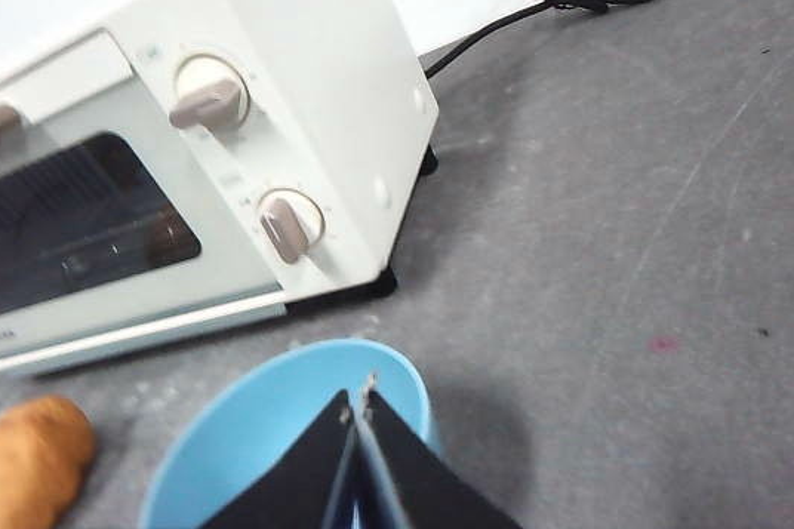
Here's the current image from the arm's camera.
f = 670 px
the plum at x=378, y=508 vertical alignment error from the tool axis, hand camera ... Not in frame.
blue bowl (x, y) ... x=259, y=443
